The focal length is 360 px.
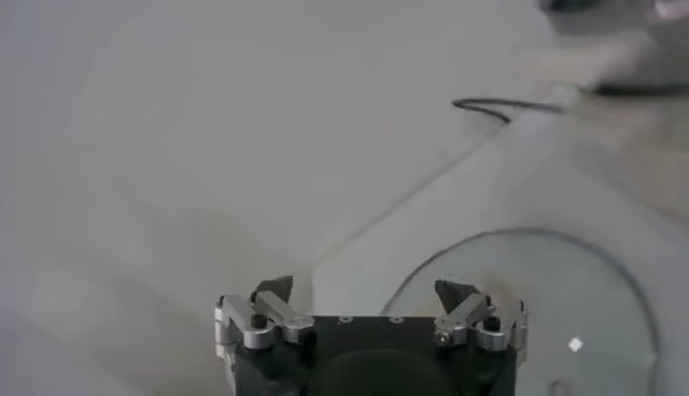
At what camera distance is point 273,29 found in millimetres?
512

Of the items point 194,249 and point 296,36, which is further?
point 194,249

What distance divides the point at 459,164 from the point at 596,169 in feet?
0.733

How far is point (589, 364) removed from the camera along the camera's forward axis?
0.279m

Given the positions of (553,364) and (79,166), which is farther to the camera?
(79,166)

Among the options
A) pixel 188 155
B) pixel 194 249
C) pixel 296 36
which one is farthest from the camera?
pixel 194 249

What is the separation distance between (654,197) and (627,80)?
0.136 metres

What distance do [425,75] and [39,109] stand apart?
57.9 cm

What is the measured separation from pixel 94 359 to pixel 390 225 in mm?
619

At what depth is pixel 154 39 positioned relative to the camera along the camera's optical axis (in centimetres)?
49.6

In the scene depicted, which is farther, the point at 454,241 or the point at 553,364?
the point at 454,241

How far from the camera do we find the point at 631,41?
227 millimetres

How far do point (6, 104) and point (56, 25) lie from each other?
13.8cm

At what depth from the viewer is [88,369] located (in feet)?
2.166

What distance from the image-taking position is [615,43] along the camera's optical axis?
0.233 metres

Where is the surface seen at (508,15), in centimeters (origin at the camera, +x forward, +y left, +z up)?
(55.0, -25.4, 28.8)

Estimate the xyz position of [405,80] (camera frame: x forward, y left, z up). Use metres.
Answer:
(0.564, -0.094, 0.190)

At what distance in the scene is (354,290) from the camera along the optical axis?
1.769ft

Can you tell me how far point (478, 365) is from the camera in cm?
13.7

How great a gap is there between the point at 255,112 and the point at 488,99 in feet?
1.247

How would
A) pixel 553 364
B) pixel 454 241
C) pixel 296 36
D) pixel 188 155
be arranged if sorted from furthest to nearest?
pixel 188 155 → pixel 296 36 → pixel 454 241 → pixel 553 364

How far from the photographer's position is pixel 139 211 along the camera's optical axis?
58.6 cm

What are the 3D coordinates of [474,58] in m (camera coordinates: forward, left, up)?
(0.566, -0.205, 0.226)
